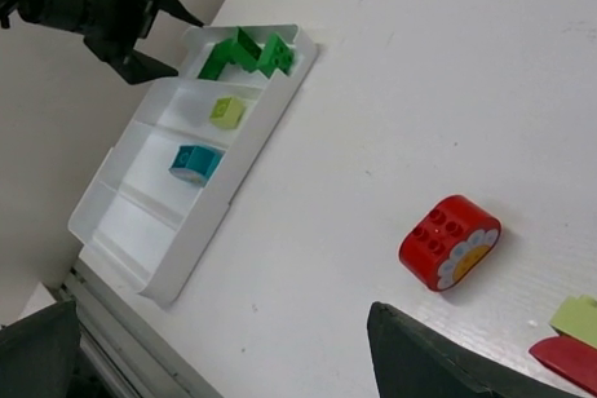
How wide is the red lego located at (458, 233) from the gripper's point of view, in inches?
2.3 in wide.
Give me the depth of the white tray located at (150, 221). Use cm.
Depth: 66.3 cm.
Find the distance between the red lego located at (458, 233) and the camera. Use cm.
Approximately 32.5 cm.
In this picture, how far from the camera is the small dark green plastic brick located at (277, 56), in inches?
Its depth is about 22.5 in.
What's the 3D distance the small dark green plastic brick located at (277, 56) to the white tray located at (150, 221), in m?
The distance is about 0.258 m.
